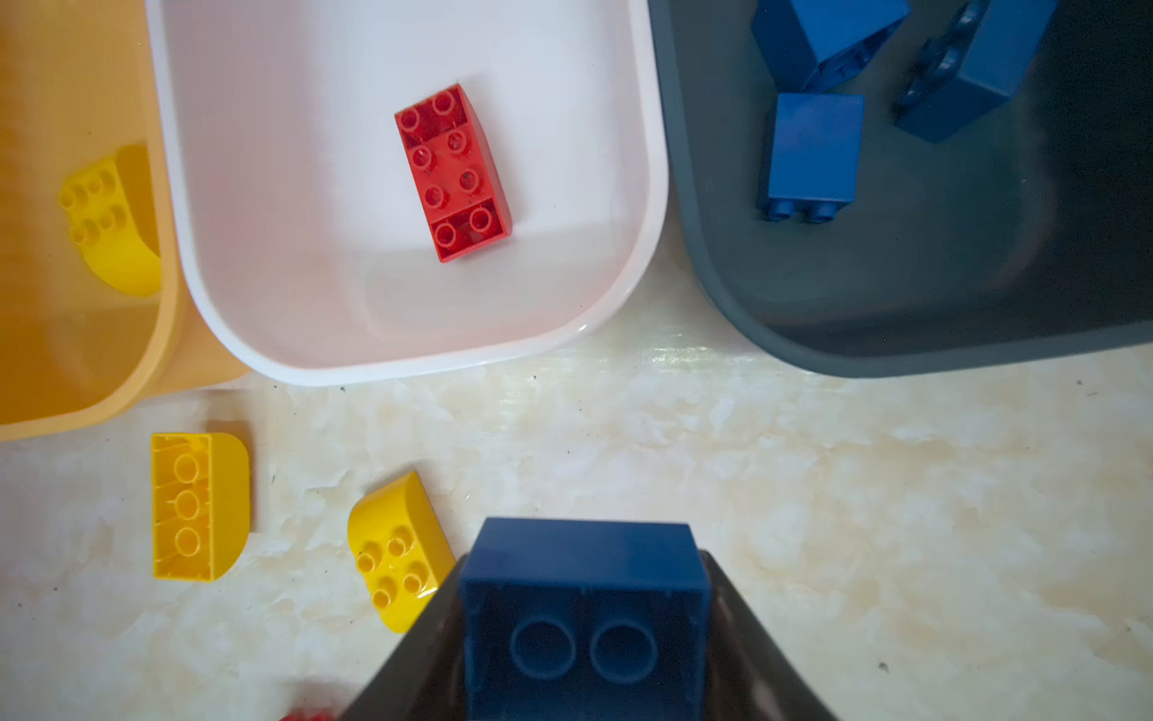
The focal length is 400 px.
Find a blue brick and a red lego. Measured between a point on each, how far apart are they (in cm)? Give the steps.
Blue brick: pixel (814, 128), depth ≈ 15.6 cm
Red lego: pixel (446, 146), depth ≈ 16.7 cm
Gap across the image ≈ 14.6 cm
Depth gap = 16.7 − 15.6 = 1.1 cm
Total distance = √(gap across the image² + depth gap²) = √(14.6² + 1.1²) = 14.6 cm
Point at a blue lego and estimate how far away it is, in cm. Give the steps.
Position in the image: (582, 596)
Opposite edges: (465, 619), (707, 619)
Apparent size = 707 − 465 = 242 px
Actual size ≈ 4.6 cm
Depth = focal length × actual size / apparent size = 400 × 4.6 / 242 = 7.6 cm
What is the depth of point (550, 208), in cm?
18.5
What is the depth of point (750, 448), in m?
0.18
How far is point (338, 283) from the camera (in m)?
0.19
